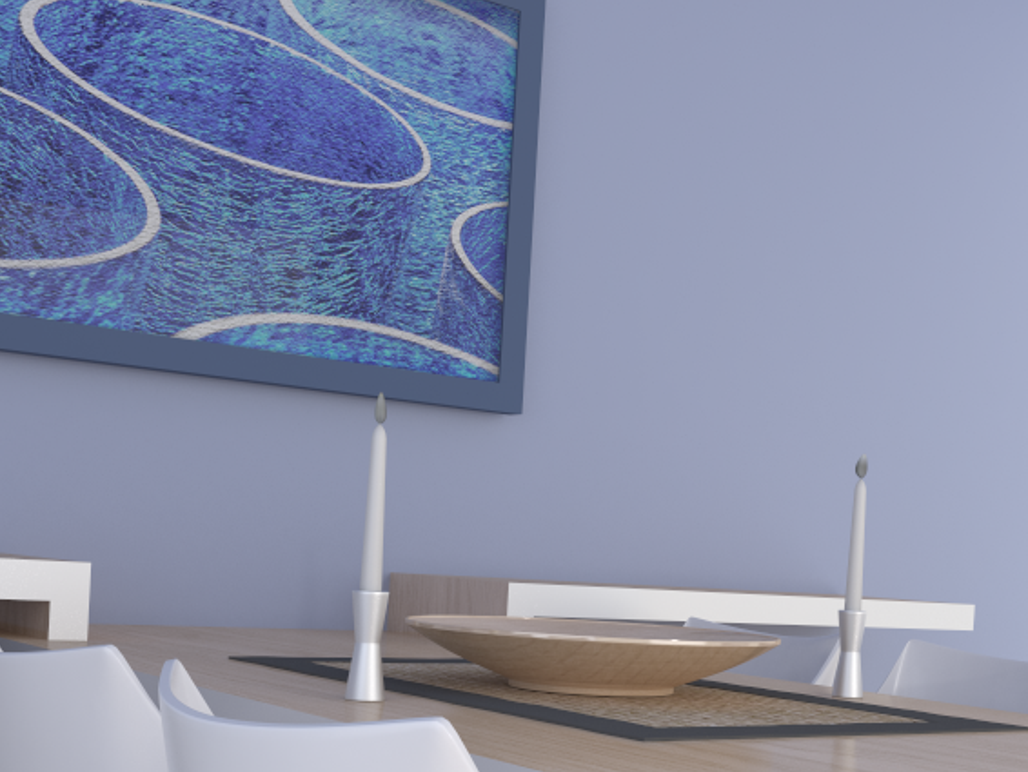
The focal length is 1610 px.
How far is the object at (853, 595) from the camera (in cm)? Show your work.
Endpoints: (861, 456), (847, 698)
Physical size ≈ 34.6 cm
Apparent size = √((861 - 847)² + (698 - 456)²) = 242 px
Depth = focal length × physical size / apparent size = 1610 × 34.6 / 242 = 230.2 cm
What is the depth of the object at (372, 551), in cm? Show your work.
Endpoints: (382, 393), (364, 700)
Physical size ≈ 34.7 cm
Apparent size = √((382 - 364)² + (700 - 393)²) = 308 px
Depth = focal length × physical size / apparent size = 1610 × 34.7 / 308 = 181.4 cm
